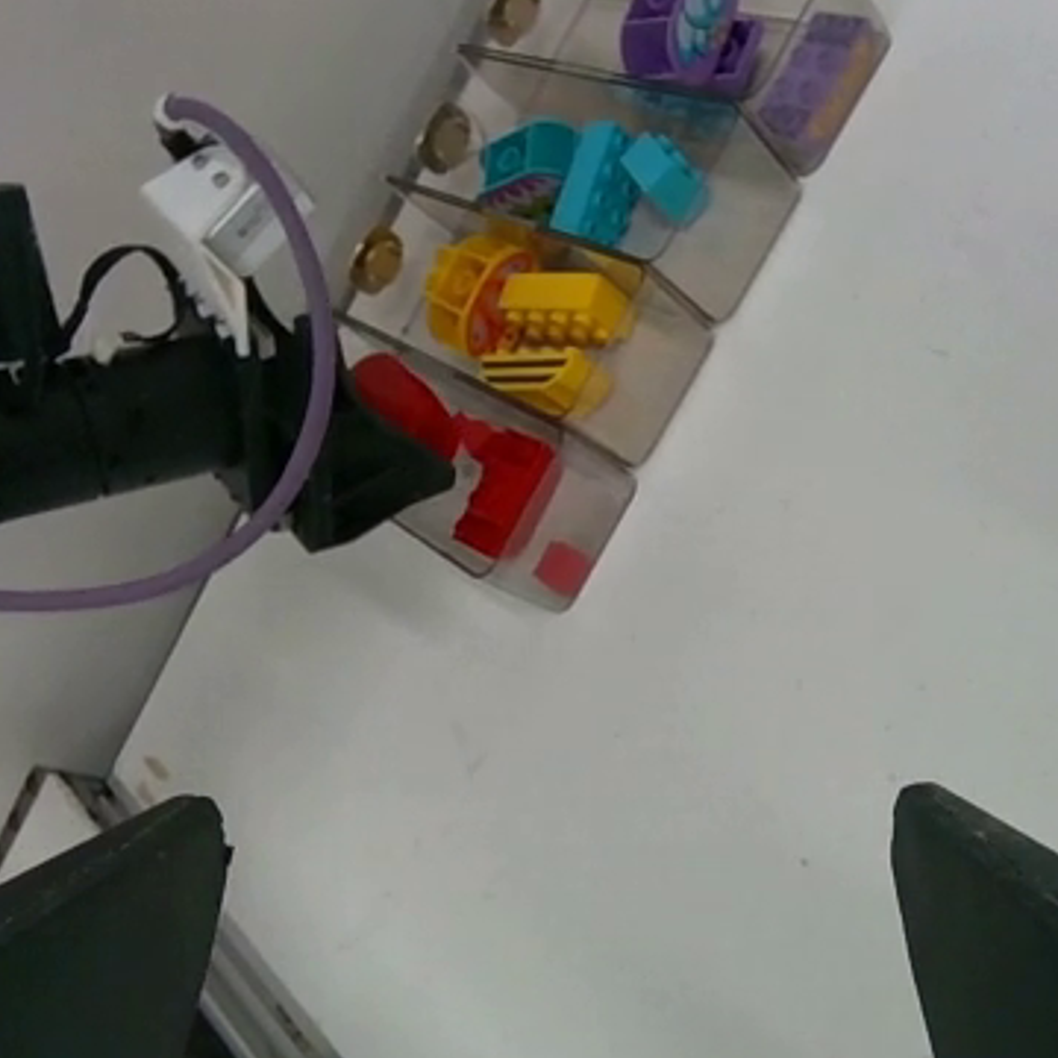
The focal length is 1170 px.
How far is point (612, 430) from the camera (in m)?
0.566
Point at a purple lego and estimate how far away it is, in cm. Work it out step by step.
Position in the image: (680, 22)
Edge pixels: (634, 2), (731, 26)
Apparent size = √((731 - 634)² + (26 - 2)²) = 100 px
Actual size ≈ 4.7 cm
Distance from the camera = focal length × actual size / apparent size = 1170 × 4.7 / 100 = 55.0 cm
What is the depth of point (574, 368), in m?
0.558
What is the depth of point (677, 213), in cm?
56.7
